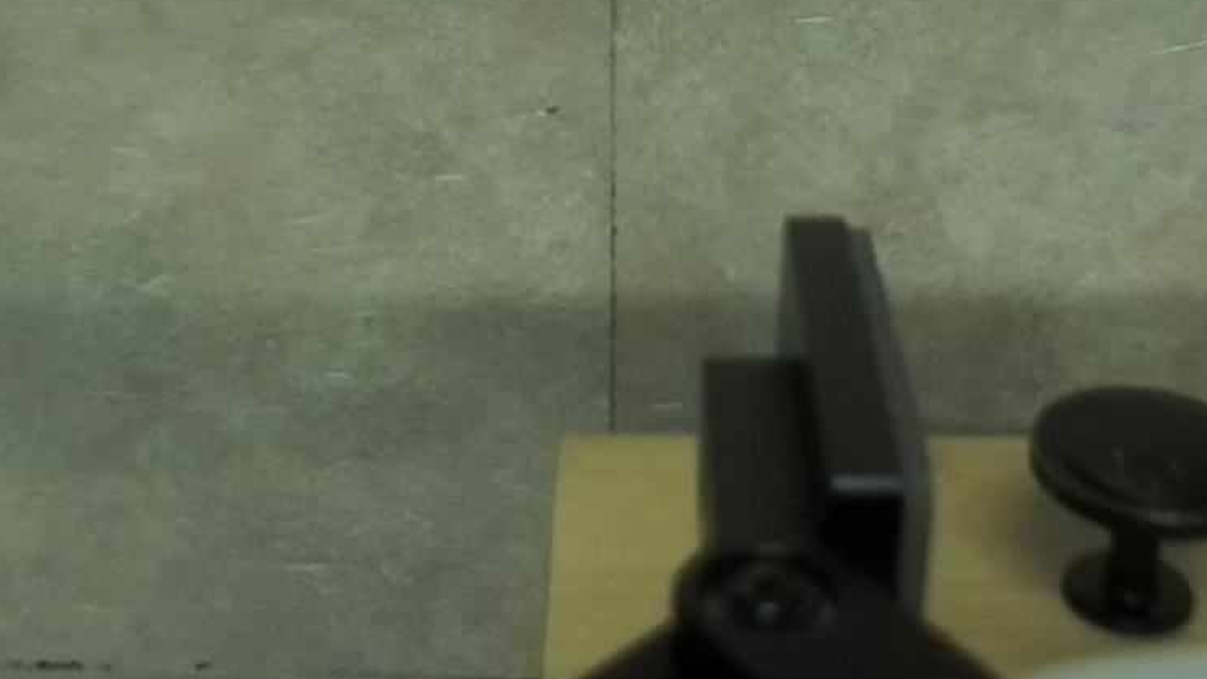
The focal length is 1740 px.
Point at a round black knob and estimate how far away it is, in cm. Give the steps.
Pixel: (1154, 465)
Opposite edges: (1032, 426), (1190, 540)
Size in the image = sqrt((1190 - 1032)^2 + (540 - 426)^2) = 195 px
True size ≈ 2.4 cm
Distance = focal length * true size / size in the image = 1740 * 2.4 / 195 = 21.4 cm
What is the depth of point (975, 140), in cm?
34.0
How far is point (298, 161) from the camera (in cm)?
34.4
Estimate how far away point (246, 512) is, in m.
0.39
